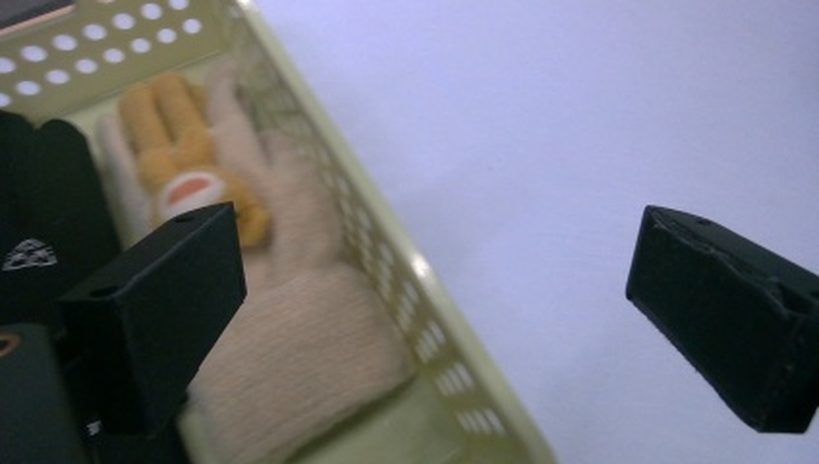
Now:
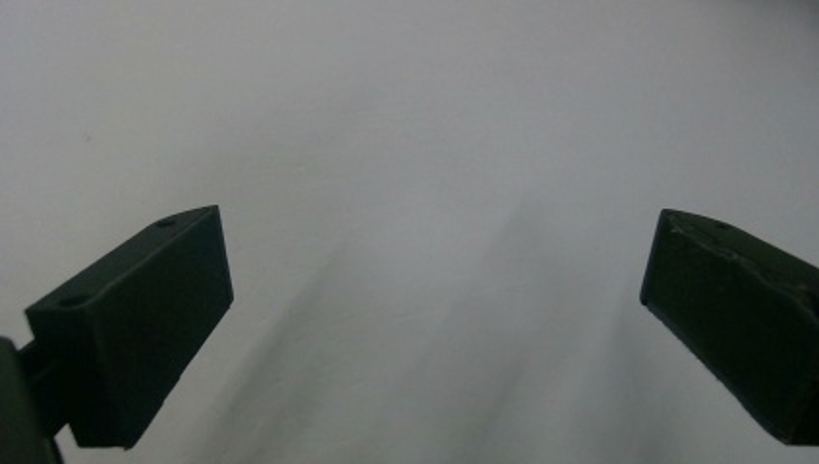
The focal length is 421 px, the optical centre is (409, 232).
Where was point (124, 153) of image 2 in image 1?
[512, 180]
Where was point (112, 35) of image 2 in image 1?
[500, 92]
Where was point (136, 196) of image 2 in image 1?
[520, 211]
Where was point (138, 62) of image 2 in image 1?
[517, 117]
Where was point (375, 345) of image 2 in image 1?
[662, 350]
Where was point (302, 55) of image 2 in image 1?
[624, 142]
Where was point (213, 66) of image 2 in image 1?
[566, 134]
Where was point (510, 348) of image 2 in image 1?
hidden
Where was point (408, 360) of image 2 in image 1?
[681, 366]
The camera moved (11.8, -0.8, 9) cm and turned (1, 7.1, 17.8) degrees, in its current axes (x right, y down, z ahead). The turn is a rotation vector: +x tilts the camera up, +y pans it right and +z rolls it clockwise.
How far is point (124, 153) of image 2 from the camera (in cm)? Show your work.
Match in image 1: (512, 180)
Lens distortion: small
Corrected for the turn = (512, 180) rotated by (-1, -7.1, -17.8) degrees = (440, 168)
Shift in x = 440 − 124 = 316 px
Pixels from centre = 440 − 409 = 31 px
Depth = (focal length × move right − pixels from centre × move ahead) / shift = (421 × 11.8 − 31 × 9) / 316 = (4967.8 − 279) / 316 = 4688.8 / 316 = 14.8 cm
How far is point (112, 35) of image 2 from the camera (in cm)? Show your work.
Match in image 1: (500, 92)
Lens distortion: small
Corrected for the turn = (500, 92) rotated by (-1, -7.1, -17.8) degrees = (402, 89)
Shift in x = 402 − 112 = 290 px
Pixels from centre = 402 − 409 = -7 px
Depth = (focal length × move right − pixels from centre × move ahead) / shift = (421 × 11.8 − (-7) × 9) / 290 = (4967.8 − (-63)) / 290 = 5030.8 / 290 = 17.3 cm
